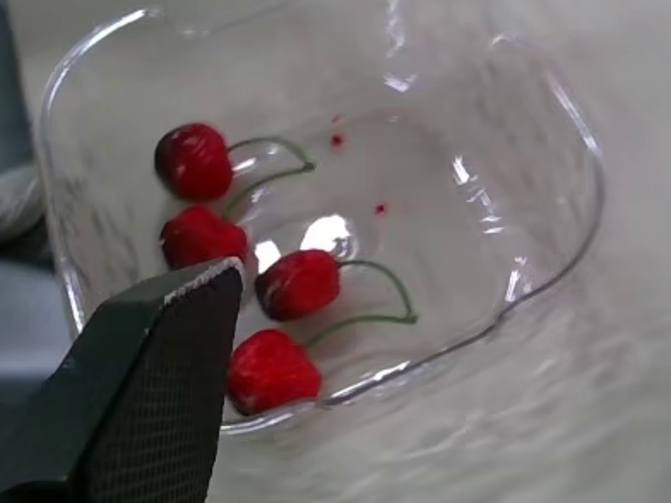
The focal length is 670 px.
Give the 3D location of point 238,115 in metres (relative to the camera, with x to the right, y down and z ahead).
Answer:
(-0.043, -0.061, 0.305)

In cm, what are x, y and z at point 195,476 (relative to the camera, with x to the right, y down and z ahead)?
(-1.6, 2.6, 8.2)

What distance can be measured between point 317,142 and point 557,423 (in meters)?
0.15

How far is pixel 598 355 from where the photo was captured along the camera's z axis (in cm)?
23.6

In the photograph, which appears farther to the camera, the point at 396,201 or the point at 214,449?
the point at 396,201

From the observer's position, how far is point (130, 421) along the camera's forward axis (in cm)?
6.5

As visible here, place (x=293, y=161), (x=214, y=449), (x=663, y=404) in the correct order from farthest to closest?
(x=293, y=161) > (x=663, y=404) > (x=214, y=449)

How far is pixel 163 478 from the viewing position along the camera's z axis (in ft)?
0.23

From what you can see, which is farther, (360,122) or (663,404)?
(360,122)

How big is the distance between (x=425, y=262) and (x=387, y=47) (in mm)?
111

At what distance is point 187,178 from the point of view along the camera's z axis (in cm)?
27.2

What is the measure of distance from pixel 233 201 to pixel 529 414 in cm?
14.6

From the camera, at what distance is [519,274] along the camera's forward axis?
0.833 ft

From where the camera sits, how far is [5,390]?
0.41m

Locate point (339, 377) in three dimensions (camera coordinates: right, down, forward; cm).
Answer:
(0.2, 4.6, 24.8)

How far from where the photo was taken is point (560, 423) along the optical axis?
0.750ft

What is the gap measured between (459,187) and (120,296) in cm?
21.0

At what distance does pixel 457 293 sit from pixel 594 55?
0.13 m

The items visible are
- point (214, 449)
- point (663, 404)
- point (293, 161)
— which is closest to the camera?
point (214, 449)

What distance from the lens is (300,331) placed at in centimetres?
25.7

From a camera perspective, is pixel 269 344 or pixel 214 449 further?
pixel 269 344

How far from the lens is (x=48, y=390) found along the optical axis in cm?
6.5

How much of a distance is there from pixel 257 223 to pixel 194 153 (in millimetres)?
37
